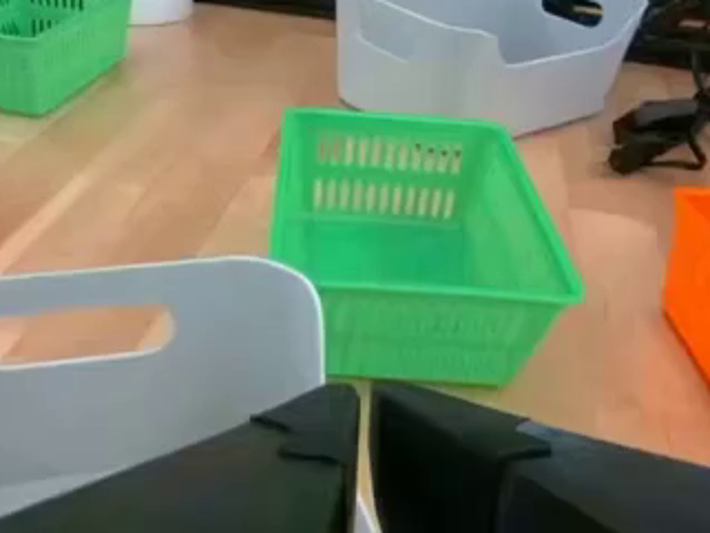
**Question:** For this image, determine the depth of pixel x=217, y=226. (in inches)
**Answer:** 16.0 inches

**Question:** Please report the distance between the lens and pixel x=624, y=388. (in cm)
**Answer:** 32.8 centimeters

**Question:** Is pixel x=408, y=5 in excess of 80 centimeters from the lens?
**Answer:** no

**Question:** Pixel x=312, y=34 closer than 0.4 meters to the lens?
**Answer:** no

